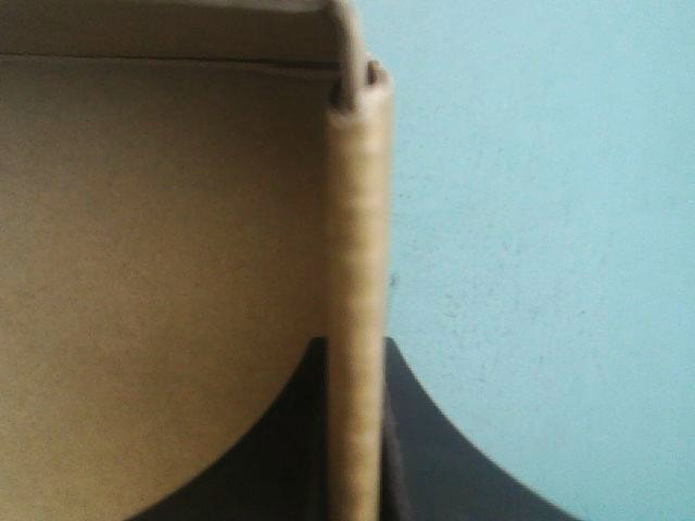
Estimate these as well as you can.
- Say how far the surface at (x=231, y=124) is from the surface at (x=24, y=460).
- 4.8 inches
- Is the surface at (x=430, y=46) located more distant from the camera compared to the surface at (x=231, y=124)? Return a boolean.
- True
- Which has more distance from the camera: the surface at (x=24, y=460) or the surface at (x=521, y=308)?
- The surface at (x=521, y=308)
- Please report the distance between the lens and the surface at (x=656, y=287).
- 14.8 inches
